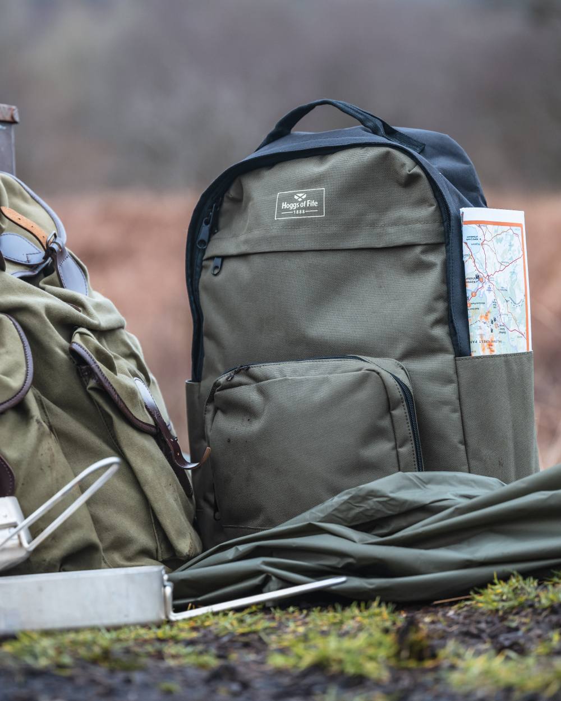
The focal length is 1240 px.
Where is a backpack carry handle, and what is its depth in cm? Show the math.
Location: (349, 111)
Endpoints: (280, 119), (423, 144)
Span in the image = √((423 − 280)² + (144 − 119)²) = 145 px
Real span ≈ 16.6 cm
Distance from the camera = focal length × real span / span in the image = 1240 × 16.6 / 145 = 142.0 cm
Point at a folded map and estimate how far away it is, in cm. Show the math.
Location: (496, 281)
Endpoints: (490, 210), (502, 353)
Span in the image = √((502 − 490)² + (353 − 210)²) = 144 px
Real span ≈ 15.5 cm
Distance from the camera = focal length × real span / span in the image = 1240 × 15.5 / 144 = 133.5 cm
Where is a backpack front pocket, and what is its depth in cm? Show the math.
Location: (306, 435)
Endpoints: (213, 469), (411, 395)
Span in the image = √((411 − 213)² + (469 − 395)²) = 211 px
Real span ≈ 21.6 cm
Distance from the camera = focal length × real span / span in the image = 1240 × 21.6 / 211 = 126.9 cm
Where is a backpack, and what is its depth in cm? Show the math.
Location: (341, 327)
Endpoints: (330, 496), (351, 106)
Span in the image = √((351 − 330)² + (496 − 106)²) = 391 px
Real span ≈ 41.7 cm
Distance from the camera = focal length × real span / span in the image = 1240 × 41.7 / 391 = 132.2 cm
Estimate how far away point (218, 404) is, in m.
1.350
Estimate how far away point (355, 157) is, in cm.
134.7
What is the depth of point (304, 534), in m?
1.168
